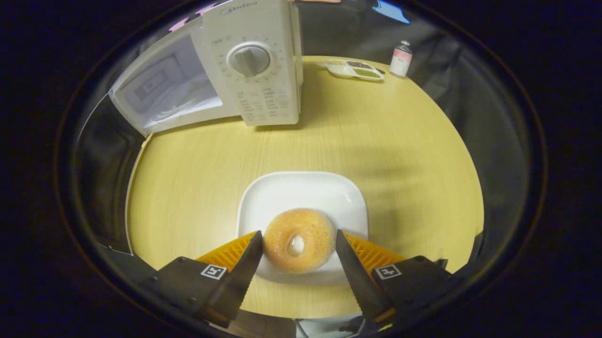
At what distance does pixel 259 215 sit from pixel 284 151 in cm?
10.4

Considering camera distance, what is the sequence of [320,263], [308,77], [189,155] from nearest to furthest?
[320,263]
[189,155]
[308,77]

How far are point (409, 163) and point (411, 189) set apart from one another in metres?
0.05

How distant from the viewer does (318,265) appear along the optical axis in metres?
0.12

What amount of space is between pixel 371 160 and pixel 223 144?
23.3cm

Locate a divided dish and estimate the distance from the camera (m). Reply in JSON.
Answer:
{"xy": [352, 68], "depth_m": 0.312}

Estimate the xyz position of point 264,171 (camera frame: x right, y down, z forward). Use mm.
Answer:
(-49, -1, 195)

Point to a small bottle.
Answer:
(400, 58)

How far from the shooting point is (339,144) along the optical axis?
208mm

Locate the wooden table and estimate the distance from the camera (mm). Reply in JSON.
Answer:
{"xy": [400, 141], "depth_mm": 202}

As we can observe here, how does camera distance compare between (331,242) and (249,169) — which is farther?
(249,169)

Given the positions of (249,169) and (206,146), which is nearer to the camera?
(249,169)

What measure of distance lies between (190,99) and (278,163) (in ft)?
0.90

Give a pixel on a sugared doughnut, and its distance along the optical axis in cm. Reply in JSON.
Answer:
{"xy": [306, 222], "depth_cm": 13.6}

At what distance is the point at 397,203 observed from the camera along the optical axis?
16.1 cm

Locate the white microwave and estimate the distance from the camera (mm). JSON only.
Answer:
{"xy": [256, 70], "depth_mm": 118}

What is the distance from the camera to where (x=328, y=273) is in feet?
0.42

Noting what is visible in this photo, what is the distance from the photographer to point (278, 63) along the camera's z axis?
11.6 cm

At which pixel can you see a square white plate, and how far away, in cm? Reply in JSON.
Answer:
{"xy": [301, 190], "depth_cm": 17.7}

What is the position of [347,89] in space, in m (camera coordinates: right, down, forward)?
(0.101, -0.206, 0.272)

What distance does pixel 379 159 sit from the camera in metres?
0.19

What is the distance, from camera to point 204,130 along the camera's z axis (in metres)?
0.24

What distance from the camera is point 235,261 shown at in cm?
8.1
